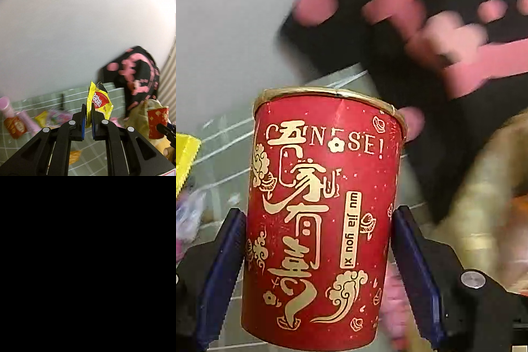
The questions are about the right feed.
The real-world width of the red cup located at column 322, row 227 is close to 2 in.
Relative to the camera, the red cup located at column 322, row 227 sits at a depth of 4 in.
